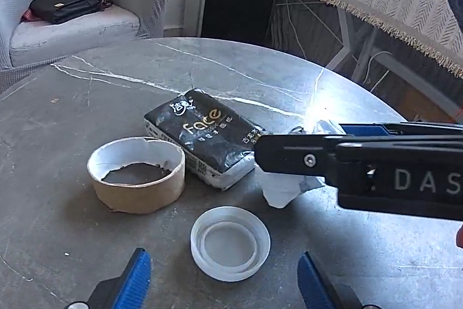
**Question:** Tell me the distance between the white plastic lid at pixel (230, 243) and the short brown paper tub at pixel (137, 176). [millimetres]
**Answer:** Roughly 72 mm in a straight line.

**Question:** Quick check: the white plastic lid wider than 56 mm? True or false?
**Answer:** false

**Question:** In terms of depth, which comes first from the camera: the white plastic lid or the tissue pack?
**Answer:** The white plastic lid is the nearer one.

